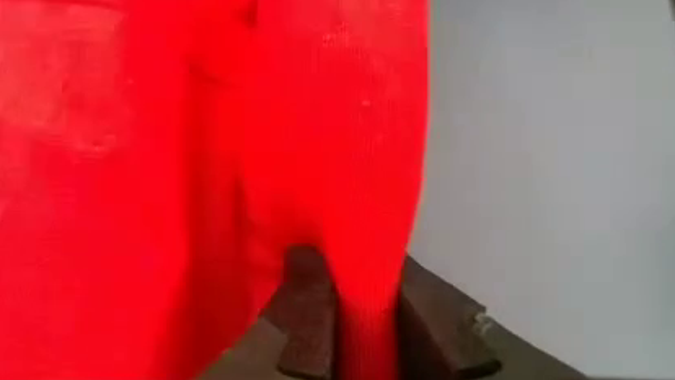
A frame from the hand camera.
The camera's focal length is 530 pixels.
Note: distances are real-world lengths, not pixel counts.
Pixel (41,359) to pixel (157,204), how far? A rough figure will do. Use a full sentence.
The distance from pixel (41,359) to pixel (157,204) is 0.04 m.
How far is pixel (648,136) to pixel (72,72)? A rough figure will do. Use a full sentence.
The distance of pixel (648,136) from pixel (72,72) is about 0.16 m.
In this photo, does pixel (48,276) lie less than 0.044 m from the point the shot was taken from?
No.
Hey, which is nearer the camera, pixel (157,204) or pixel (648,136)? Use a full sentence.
Pixel (157,204) and pixel (648,136) differ in depth, and the closer of them is pixel (157,204).
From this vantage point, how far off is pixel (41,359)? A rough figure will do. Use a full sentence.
The camera sees pixel (41,359) at a depth of 0.11 m.
